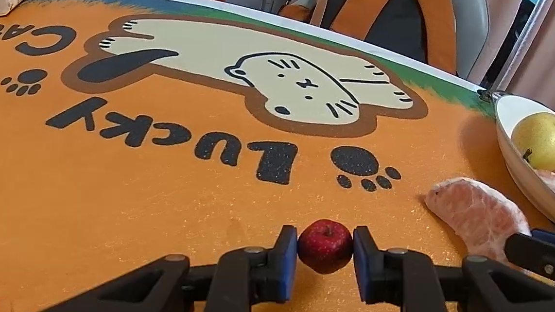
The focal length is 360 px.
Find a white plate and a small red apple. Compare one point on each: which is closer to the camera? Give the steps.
White plate: pixel (512, 108), depth ~ 36.1 cm
Small red apple: pixel (325, 249), depth ~ 13.8 cm
Comparison: 13.8 < 36.1
Closer: small red apple
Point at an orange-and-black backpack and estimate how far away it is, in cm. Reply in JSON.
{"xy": [374, 5], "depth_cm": 65.1}
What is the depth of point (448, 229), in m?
0.240
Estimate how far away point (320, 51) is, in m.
0.393
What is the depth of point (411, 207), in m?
0.246
